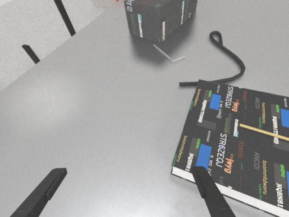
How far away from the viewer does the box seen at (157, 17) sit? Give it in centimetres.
About 32.2 cm from the camera.

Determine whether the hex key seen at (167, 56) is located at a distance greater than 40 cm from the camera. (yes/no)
no

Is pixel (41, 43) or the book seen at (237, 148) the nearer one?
the book seen at (237, 148)

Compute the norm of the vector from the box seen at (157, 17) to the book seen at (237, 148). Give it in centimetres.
Roughly 29.1 cm.

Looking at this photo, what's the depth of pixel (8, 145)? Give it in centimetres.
About 23.5 cm from the camera.

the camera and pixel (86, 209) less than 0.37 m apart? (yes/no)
yes

